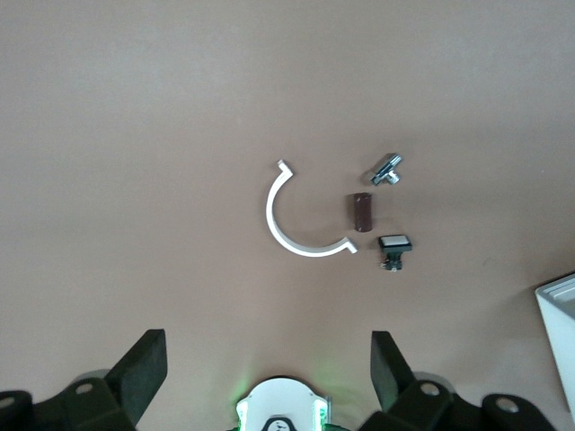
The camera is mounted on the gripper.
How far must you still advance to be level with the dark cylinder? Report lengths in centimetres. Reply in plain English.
40.4 centimetres from the fingertips.
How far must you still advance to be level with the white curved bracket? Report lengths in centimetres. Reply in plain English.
42.9 centimetres from the fingertips.
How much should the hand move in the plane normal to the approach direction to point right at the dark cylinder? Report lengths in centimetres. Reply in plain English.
12.6 centimetres right and 5.9 centimetres up.
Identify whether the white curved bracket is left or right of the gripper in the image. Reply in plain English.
Right.
